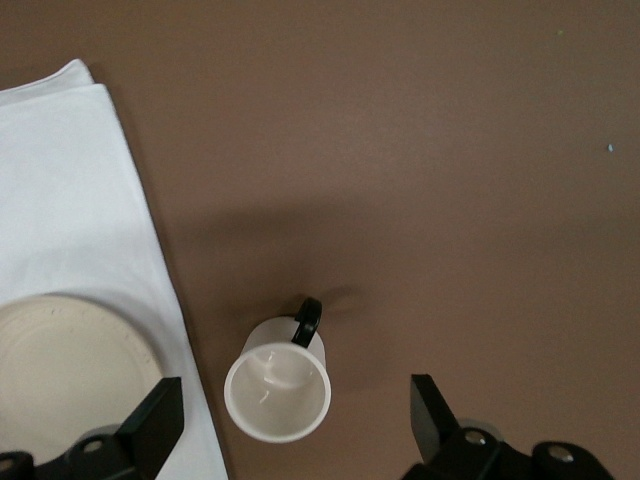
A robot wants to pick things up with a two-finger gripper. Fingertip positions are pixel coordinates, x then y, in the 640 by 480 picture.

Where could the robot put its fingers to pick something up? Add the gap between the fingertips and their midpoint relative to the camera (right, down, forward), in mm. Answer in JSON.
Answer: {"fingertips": [[288, 323], [334, 403]], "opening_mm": 90, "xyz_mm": [-10, 114, 358]}

